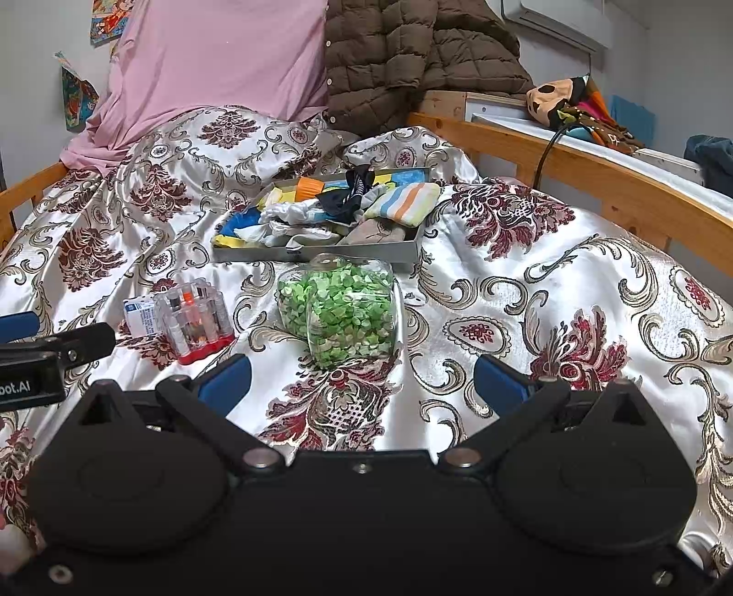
**Which is farther out, pixel <209, 511> or pixel <643, 383>? Format: JSON**
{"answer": "pixel <643, 383>"}

**In terms of distance from the camera, does pixel <178, 409> exceed pixel <502, 537>? Format: JSON**
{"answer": true}

**Checking: how far is pixel <270, 521> from my camera right now, in m? Round it. Format: JSON**
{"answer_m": 0.04}

**Camera distance of pixel <490, 61>, in m? Round it. Format: JSON**
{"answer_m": 0.90}

**Estimate how far from the lens pixel <136, 126> is. I need it in m. Round it. Format: JSON**
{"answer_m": 0.91}

**Can you estimate how far pixel <643, 383> is from pixel <502, 537>, in m? Round it. Format: JSON**
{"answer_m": 0.36}

